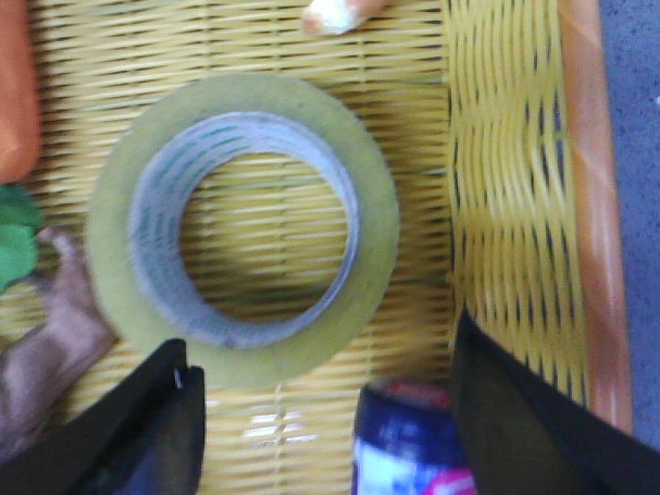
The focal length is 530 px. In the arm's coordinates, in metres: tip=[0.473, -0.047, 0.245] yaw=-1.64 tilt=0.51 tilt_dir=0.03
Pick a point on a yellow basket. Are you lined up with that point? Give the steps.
Yellow basket: at (523, 175)
Spot straight below the gripper: (336, 351)
Error right in the image ≈ 0.068 m
Error up in the image ≈ 0.060 m
Image right, in the arm's axes = (cos(yaw), sin(yaw)) = (cos(-1.64), sin(-1.64)) = (-0.069, -0.998)
Image up, in the arm's axes = (-sin(yaw), cos(yaw)) = (0.998, -0.069)
Move = error right · image right + error up · image up = 0.068 · (-0.069, -0.998) + 0.060 · (0.998, -0.069) = (0.055, -0.072) m
Goal = tip + move = (0.473, -0.047) + (0.055, -0.072) = (0.528, -0.119) m
Distance to move = √(0.055² + (-0.072)²) = 0.091 m
Lined up (within 0.02 m)? 0.091 ≥ 0.02, so no
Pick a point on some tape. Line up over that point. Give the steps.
Tape: at (243, 227)
Spot straight below the gripper: (336, 351)
Error right in the image ≈ -0.043 m
Error up in the image ≈ 0.051 m
Image right, in the arm's axes = (cos(yaw), sin(yaw)) = (cos(-1.64), sin(-1.64)) = (-0.069, -0.998)
Image up, in the arm's axes = (-sin(yaw), cos(yaw)) = (0.998, -0.069)
Move = error right · image right + error up · image up = -0.043 · (-0.069, -0.998) + 0.051 · (0.998, -0.069) = (0.054, 0.039) m
Goal = tip + move = (0.473, -0.047) + (0.054, 0.039) = (0.527, -0.008) m
Distance to move = √(0.054² + 0.039²) = 0.067 m
Lined up to begin with (within 0.02 m)? 0.067 ≥ 0.02, so no
